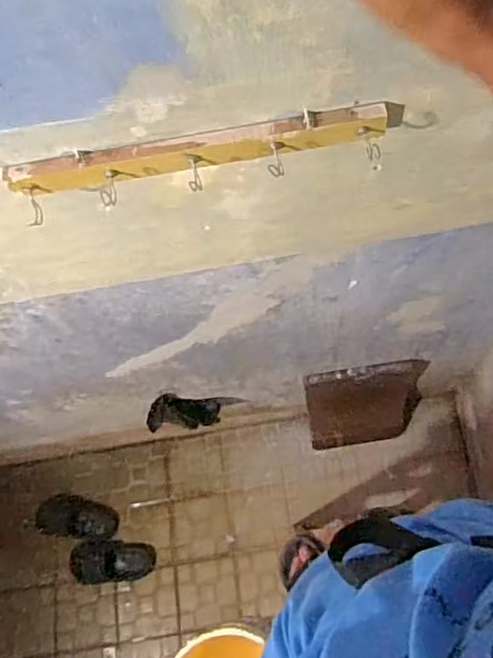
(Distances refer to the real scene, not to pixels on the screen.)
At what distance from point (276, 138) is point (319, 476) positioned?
1.761 meters

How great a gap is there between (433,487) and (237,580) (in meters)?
0.732

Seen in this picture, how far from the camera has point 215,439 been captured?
227.0 centimetres

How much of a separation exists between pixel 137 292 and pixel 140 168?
403mm

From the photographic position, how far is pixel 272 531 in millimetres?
2183

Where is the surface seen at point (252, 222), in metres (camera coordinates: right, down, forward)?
(0.008, -0.146, 0.830)

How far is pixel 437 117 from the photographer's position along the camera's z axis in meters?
0.645

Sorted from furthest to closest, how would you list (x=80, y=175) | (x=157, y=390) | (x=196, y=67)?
(x=157, y=390) → (x=80, y=175) → (x=196, y=67)

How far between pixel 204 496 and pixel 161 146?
5.882 feet

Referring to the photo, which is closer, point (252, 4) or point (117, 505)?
point (252, 4)

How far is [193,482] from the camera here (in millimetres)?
2248

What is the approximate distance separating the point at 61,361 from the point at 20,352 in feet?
0.293

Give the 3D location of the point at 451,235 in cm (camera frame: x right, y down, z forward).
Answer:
(32.9, -15.0, 96.3)

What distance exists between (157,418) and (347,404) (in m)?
0.696

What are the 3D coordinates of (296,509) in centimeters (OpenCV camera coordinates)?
(17.7, 61.8, 218.5)

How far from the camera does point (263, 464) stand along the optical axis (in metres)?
2.224

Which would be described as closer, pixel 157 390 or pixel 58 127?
pixel 58 127

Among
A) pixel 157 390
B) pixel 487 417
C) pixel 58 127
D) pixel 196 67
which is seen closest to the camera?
pixel 196 67

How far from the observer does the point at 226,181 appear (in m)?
0.722

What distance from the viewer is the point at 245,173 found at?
70.4cm

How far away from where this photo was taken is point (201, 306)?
1.091 meters

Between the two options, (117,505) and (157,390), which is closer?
(157,390)

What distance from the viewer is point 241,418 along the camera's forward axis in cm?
207.8
